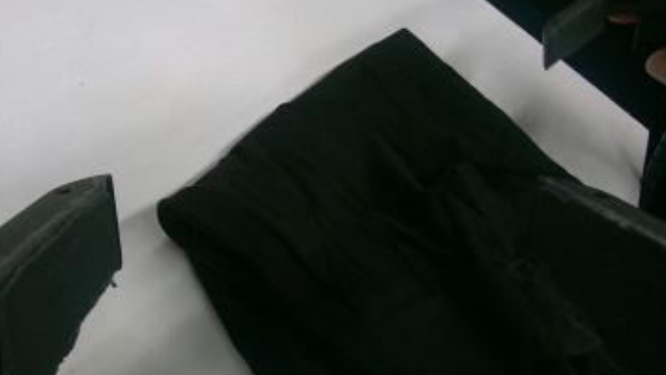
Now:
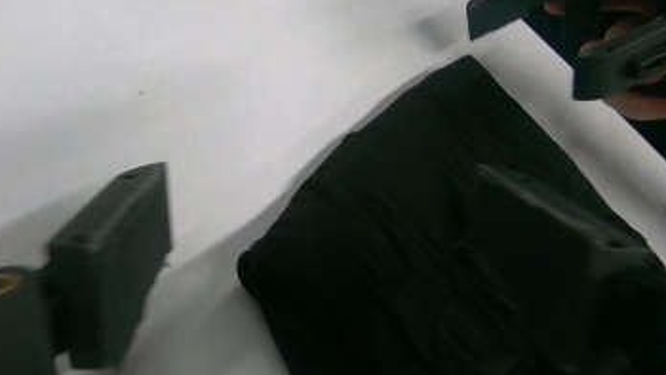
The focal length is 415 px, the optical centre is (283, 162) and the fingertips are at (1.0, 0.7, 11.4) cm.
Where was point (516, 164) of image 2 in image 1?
[457, 124]
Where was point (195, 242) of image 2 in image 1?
[130, 204]
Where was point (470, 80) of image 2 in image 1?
[405, 51]
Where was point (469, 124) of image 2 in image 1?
[407, 91]
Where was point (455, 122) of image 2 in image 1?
[393, 90]
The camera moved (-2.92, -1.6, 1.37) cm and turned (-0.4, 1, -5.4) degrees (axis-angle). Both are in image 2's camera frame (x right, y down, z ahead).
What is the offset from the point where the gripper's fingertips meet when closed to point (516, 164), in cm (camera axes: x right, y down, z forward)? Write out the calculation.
Match in image 1: (457, 124)
Lens distortion: small
With the camera's turn undone = (457, 124) rotated by (0.4, -1, 5.4) degrees = (452, 137)
Disparity in x = 452 - 516 = -64 px
Pixels from centre = 452 - 283 = 169 px
Depth = (focal length * move right - pixels from centre * move ahead) / disparity = (415 * (-2.92) - 169 * 1.37) / (-64) = (-1211.8 - 231.53) / (-64) = -1443.33 / (-64) = 22.6 cm
Right of the camera ≈ 12.9 cm
Down from the camera ≈ 0.1 cm
Offset = (right, down, depth) - fingertips = (12.9, 0.1, 22.6) - (1.0, 0.7, 11.4) = (11.9, -0.6, 11.2) cm
Between the fingers? no
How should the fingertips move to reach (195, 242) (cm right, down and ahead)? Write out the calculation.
Match in image 1: (130, 204)
Lens distortion: small
With the camera's turn undone = (130, 204) rotated by (0.4, -1, 5.4) degrees = (119, 186)
Disparity in x = 119 - 195 = -76 px
Pixels from centre = 119 - 283 = -164 px
Depth = (focal length * move right - pixels from centre * move ahead) / disparity = (415 * (-2.92) - (-164) * 1.37) / (-76) = (-1211.8 - (-224.68)) / (-76) = -987.12 / (-76) = 13.0 cm
Right of the camera = (x - centre x) * depth / focal length = (195 - 283) * 13.0 / 415 = -2.8 cm
Down from the camera = (y - centre y) * depth / focal length = (242 - 162) * 13.0 / 415 = 2.5 cm
Offset = (right, down, depth) - fingertips = (-2.8, 2.5, 13.0) - (1.0, 0.7, 11.4) = (-3.8, 1.8, 1.6) cm
Between the fingers? no
